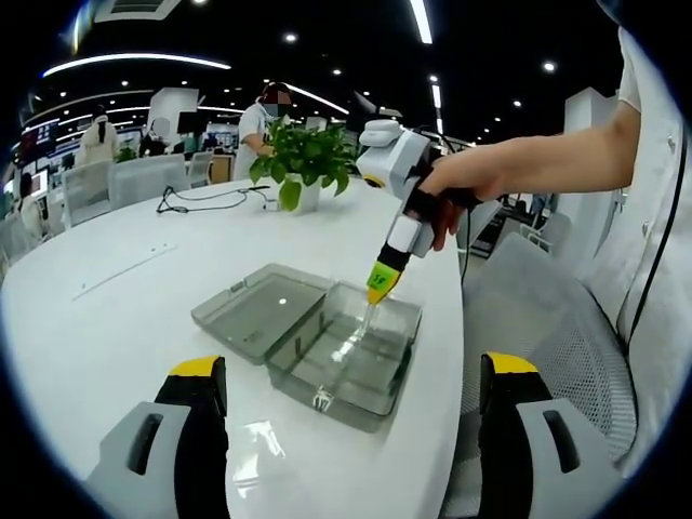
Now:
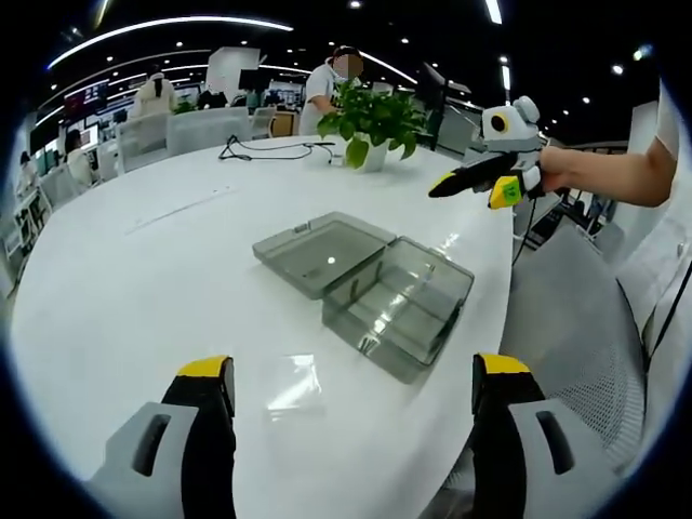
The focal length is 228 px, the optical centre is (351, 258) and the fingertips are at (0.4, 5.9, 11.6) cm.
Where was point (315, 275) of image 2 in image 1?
[256, 338]
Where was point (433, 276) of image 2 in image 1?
[378, 316]
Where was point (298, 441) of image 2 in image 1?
[274, 506]
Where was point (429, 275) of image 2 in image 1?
[375, 316]
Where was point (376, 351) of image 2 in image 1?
[331, 409]
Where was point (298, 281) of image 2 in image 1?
[240, 348]
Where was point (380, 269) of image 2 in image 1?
[323, 319]
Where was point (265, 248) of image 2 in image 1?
[203, 313]
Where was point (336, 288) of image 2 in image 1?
[279, 349]
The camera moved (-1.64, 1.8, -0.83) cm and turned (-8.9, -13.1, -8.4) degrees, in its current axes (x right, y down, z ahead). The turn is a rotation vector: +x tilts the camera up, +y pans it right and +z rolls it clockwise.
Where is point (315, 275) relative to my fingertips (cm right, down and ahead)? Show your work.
In image 1: (256, 338)
Lens distortion: too large to triangulate
Estimated depth ≈ 24.5 cm
Right of the camera = (x − centre x) × depth / focal length = (315 − 351) × 24.5 / 228 = -3.9 cm
Down from the camera = (y − centre y) × depth / focal length = (275 − 258) × 24.5 / 228 = 1.8 cm
Offset = (right, down, depth) − fingertips = (-3.9, 1.8, 24.5) − (0.4, 5.9, 11.6) = (-4.3, -4.1, 12.9) cm
Between the fingers? no
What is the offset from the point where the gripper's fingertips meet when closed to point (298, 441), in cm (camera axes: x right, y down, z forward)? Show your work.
In image 1: (274, 506)
Lens distortion: too large to triangulate
Estimated depth ≈ 13.1 cm
Right of the camera ≈ -4.1 cm
Down from the camera ≈ 14.2 cm
Offset = (right, down, depth) − fingertips = (-4.1, 14.2, 13.1) − (0.4, 5.9, 11.6) = (-4.5, 8.3, 1.5) cm
Between the fingers? no
